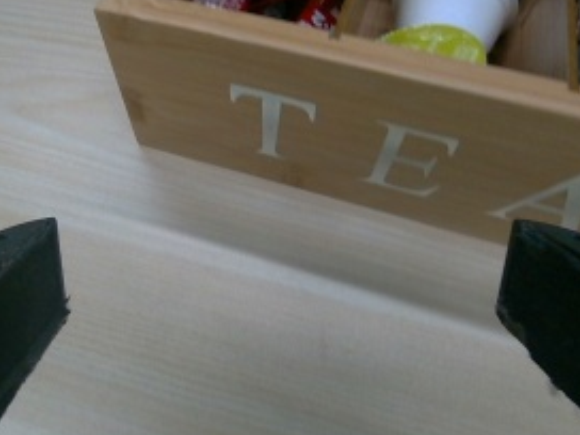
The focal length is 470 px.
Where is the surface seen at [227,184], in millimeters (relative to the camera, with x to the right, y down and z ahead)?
(-28, -15, 204)

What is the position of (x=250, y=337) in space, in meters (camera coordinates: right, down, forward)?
(-0.015, 0.045, 0.173)

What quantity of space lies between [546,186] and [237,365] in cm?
12.2

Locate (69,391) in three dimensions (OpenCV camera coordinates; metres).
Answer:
(-0.078, 0.062, 0.158)

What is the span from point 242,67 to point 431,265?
4.27 inches

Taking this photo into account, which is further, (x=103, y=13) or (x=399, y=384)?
(x=399, y=384)

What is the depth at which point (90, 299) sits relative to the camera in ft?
0.57

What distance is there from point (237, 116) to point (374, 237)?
2.96 inches

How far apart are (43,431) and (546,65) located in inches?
8.25

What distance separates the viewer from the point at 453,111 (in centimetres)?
14.6

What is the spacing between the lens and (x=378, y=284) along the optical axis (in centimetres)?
18.8

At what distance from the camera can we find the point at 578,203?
0.547ft

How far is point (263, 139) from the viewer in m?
0.18

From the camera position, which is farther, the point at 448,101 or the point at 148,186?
the point at 148,186

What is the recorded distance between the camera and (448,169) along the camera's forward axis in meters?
0.17

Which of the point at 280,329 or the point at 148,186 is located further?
the point at 148,186

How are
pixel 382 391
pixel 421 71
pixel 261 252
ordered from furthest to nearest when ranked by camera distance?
1. pixel 261 252
2. pixel 382 391
3. pixel 421 71

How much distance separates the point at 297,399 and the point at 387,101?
105 millimetres

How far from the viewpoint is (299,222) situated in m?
0.20

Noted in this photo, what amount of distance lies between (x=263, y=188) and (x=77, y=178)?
0.275 feet

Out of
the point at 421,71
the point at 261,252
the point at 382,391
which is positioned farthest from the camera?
the point at 261,252

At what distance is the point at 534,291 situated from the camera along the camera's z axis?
86mm

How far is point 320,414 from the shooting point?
16.3cm
